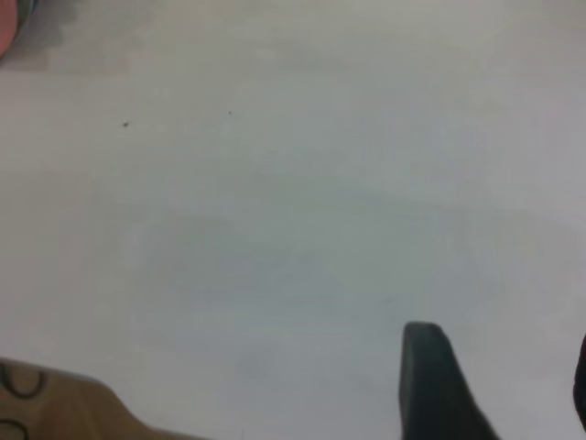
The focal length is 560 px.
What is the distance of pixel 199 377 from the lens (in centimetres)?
43.3

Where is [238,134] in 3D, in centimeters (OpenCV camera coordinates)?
(-4.9, -9.0, 55.3)

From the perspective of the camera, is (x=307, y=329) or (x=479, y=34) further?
(x=479, y=34)

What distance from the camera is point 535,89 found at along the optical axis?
0.571 meters

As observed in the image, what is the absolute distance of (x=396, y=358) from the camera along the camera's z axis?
0.436m

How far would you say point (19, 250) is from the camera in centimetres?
49.4

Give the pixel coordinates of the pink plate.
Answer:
[5, 37]

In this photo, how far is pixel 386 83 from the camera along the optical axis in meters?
0.581

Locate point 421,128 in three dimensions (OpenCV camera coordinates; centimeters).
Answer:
(13.1, -9.4, 54.9)

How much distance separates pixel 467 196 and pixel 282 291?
7.54 inches

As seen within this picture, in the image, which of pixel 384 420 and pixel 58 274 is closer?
pixel 384 420

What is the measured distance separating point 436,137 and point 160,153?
0.269 meters

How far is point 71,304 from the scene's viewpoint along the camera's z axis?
467 millimetres

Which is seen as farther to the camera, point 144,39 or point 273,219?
point 144,39

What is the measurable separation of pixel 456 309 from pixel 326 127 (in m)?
0.217

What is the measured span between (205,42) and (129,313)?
0.318m

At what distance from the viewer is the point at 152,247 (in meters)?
0.491

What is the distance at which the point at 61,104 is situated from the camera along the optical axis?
0.577 meters
